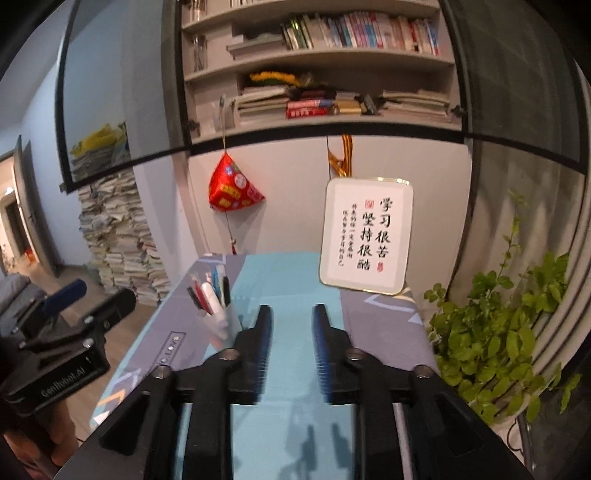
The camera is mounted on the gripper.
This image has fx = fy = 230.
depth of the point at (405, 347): 13 inches
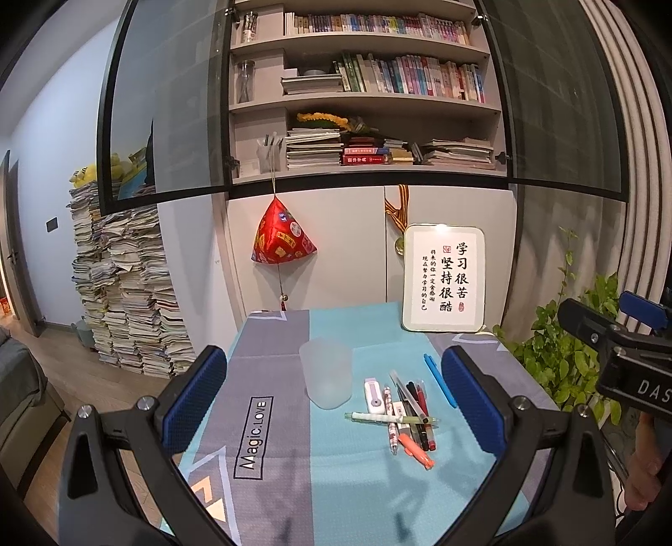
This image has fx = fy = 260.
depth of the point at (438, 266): 22 inches
